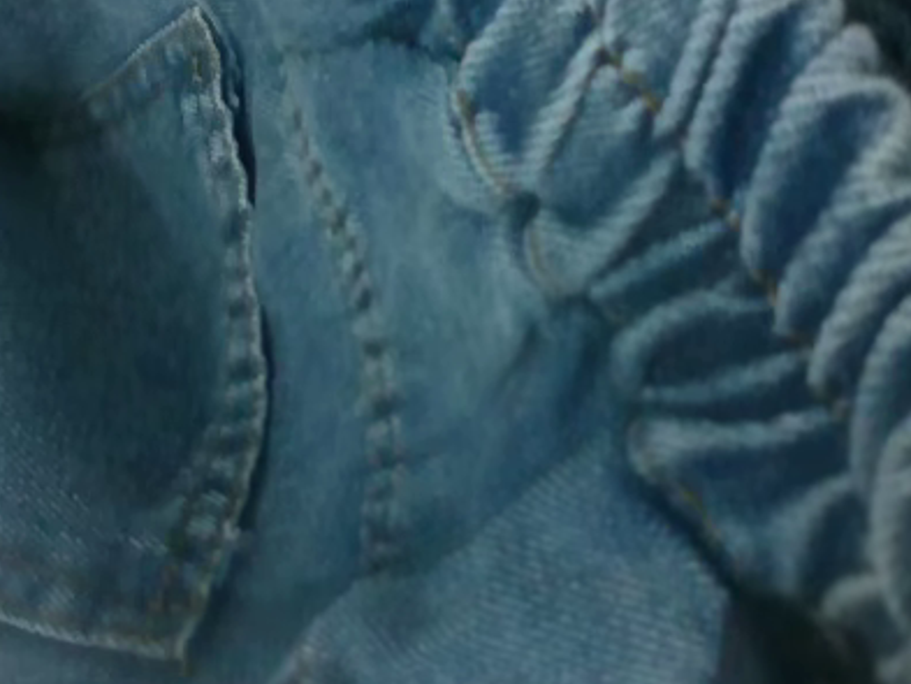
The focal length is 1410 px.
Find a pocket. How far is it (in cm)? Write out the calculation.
Position in the image: (103, 388)
Opposite edges: (45, 634), (169, 27)
Size in the image = √((169 - 45)² + (634 - 27)²) = 620 px
True size ≈ 10.2 cm
Depth = focal length × true size / size in the image = 1410 × 10.2 / 620 = 23.2 cm
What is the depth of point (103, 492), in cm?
22.7
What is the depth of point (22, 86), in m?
0.266
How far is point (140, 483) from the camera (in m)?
0.228
